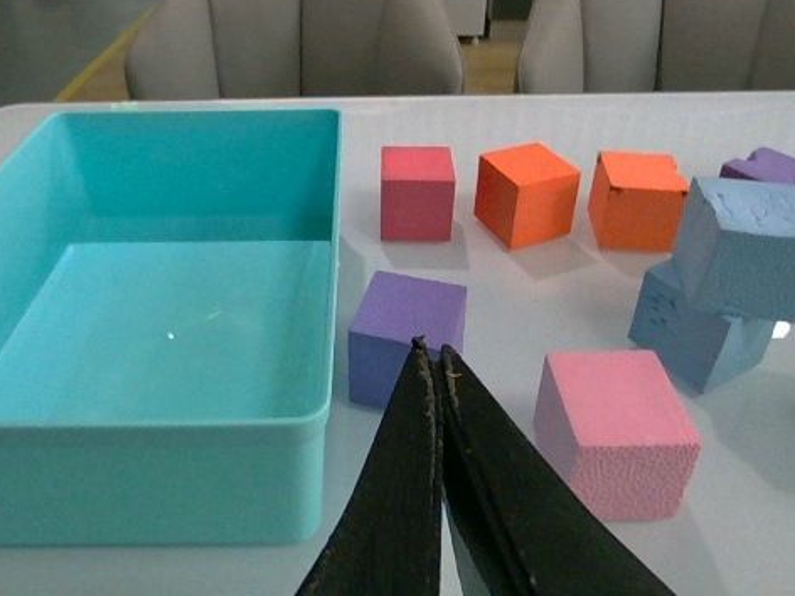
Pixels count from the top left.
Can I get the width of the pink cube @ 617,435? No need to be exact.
roughly 3 in

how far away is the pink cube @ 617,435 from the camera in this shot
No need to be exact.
roughly 12 in

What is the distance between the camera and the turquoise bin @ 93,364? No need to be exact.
roughly 17 in

